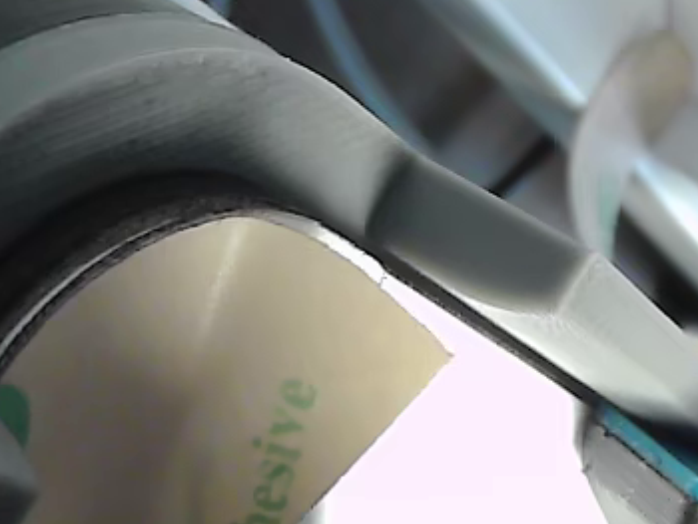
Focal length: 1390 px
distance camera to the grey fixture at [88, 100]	9.8 cm
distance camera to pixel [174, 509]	11.3 cm
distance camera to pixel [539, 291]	11.4 cm
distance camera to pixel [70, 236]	9.9 cm
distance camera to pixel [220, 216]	10.2 cm
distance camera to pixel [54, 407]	9.9 cm
